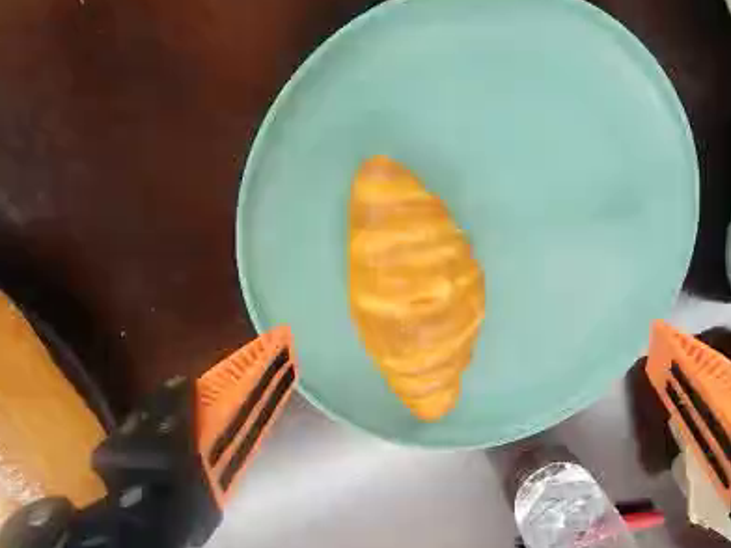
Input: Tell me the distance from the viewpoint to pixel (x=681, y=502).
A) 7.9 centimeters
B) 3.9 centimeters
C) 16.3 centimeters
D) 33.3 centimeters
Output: D) 33.3 centimeters
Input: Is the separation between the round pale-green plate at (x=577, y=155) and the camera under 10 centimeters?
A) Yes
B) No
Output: B) No
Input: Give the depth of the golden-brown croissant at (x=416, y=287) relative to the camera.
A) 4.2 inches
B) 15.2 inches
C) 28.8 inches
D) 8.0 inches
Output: D) 8.0 inches
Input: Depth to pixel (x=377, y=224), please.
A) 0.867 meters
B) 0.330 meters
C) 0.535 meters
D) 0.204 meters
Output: D) 0.204 meters
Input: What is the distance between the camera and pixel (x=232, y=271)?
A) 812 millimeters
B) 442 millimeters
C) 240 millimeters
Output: C) 240 millimeters
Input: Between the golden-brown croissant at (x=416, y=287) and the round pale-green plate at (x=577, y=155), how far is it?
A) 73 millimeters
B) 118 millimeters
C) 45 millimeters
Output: B) 118 millimeters
